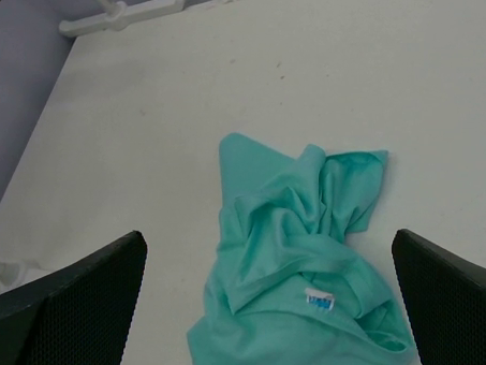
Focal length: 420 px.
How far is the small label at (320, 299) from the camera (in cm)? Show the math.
True size ≈ 2.4 cm
Endpoints: (307, 296), (333, 302)
Apparent size = √((333 − 307)² + (302 − 296)²) = 27 px
Distance from the camera = focal length × true size / apparent size = 420 × 2.4 / 27 = 37.3 cm
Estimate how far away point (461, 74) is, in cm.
49.3
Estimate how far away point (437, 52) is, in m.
0.521
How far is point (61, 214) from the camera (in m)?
0.707
